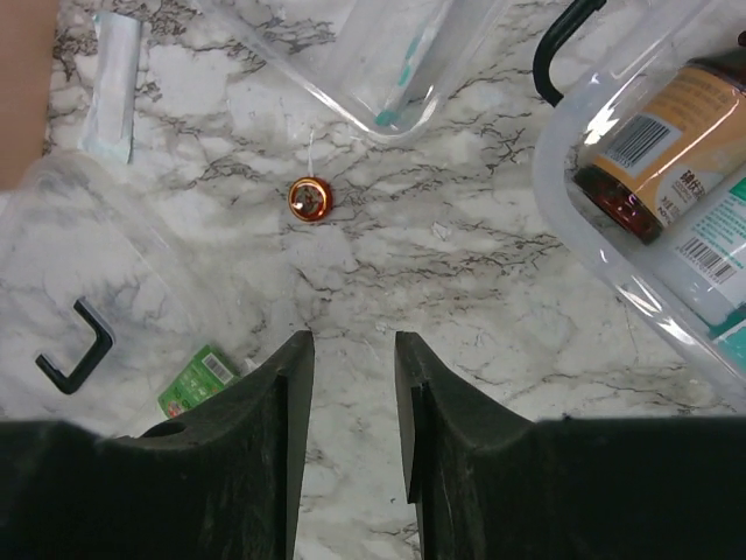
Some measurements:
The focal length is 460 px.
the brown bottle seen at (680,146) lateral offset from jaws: Right by 12 cm
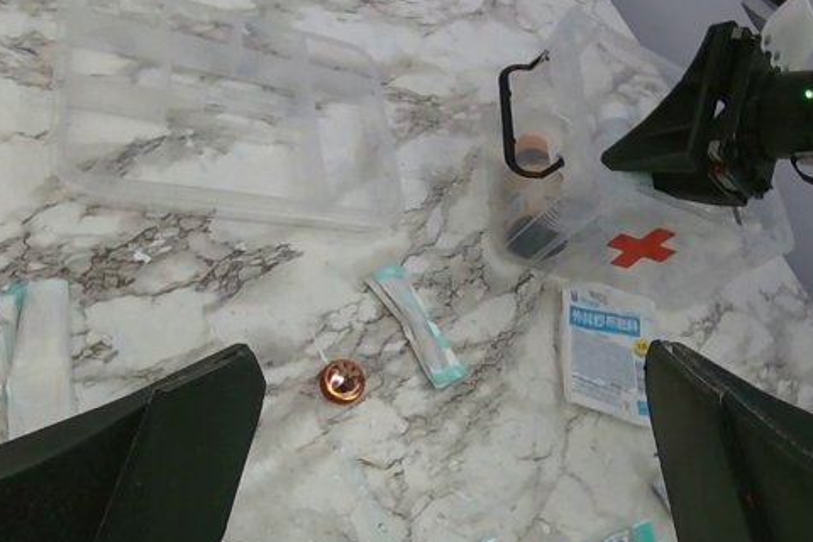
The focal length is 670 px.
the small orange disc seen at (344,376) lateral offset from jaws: Left by 7 cm
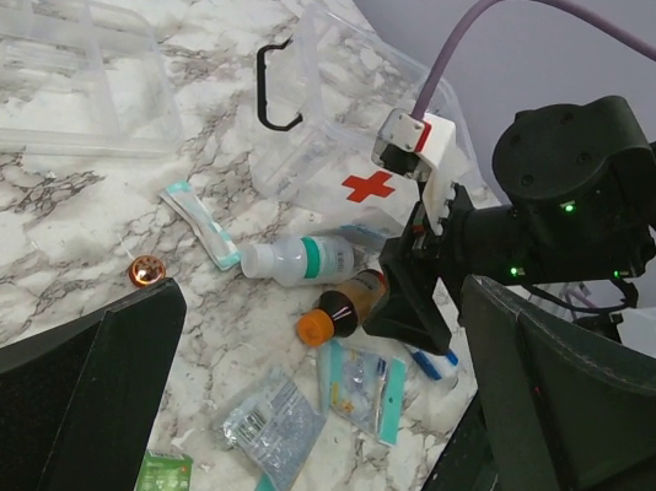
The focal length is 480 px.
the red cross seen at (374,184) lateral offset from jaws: Right by 4 cm
